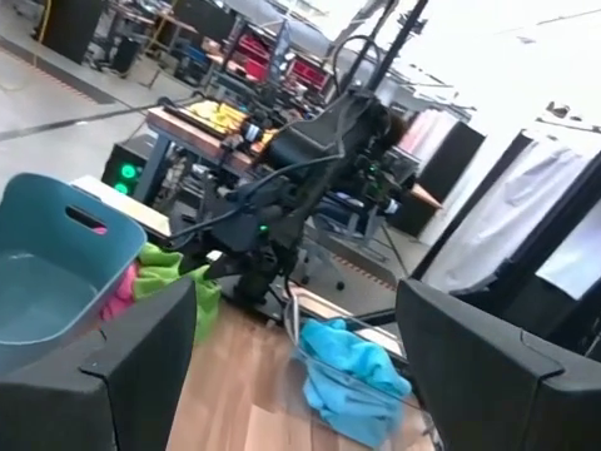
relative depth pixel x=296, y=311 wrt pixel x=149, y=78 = -16 ft
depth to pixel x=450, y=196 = 16 ft
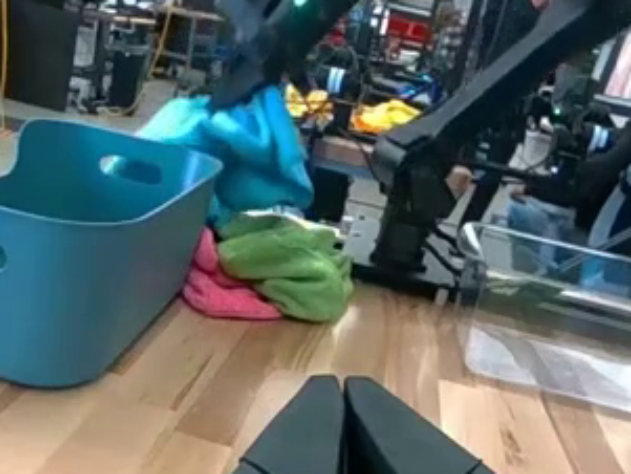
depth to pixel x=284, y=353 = 2 ft
